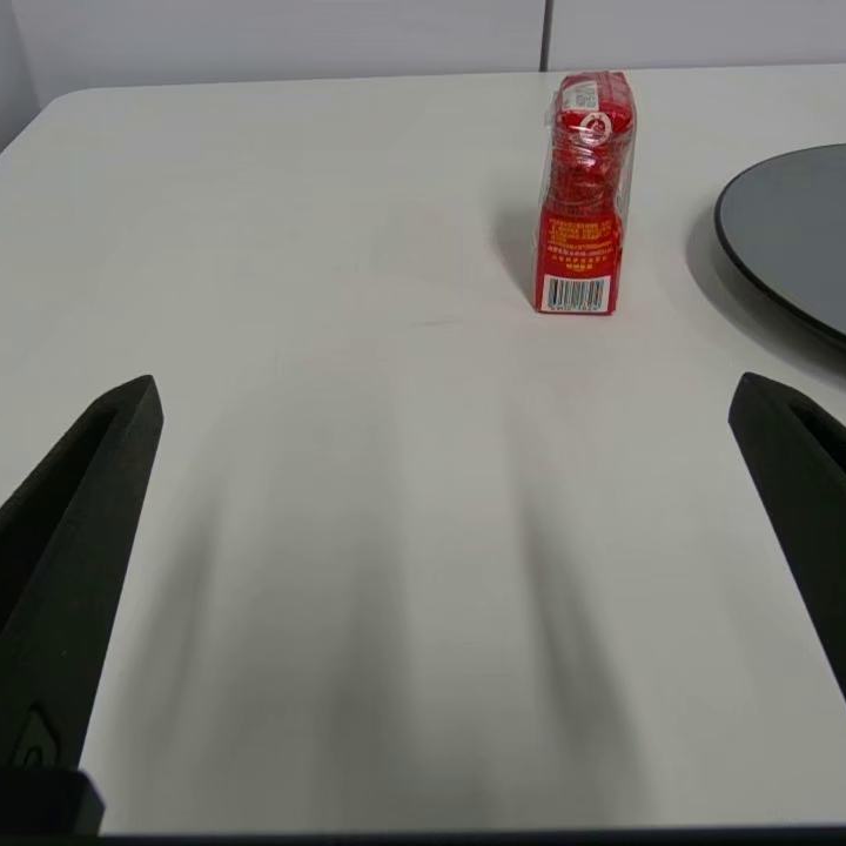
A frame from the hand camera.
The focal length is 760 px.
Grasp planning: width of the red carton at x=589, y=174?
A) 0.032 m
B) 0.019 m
A)
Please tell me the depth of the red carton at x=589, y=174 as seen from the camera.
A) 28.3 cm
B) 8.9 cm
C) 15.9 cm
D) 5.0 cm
A)
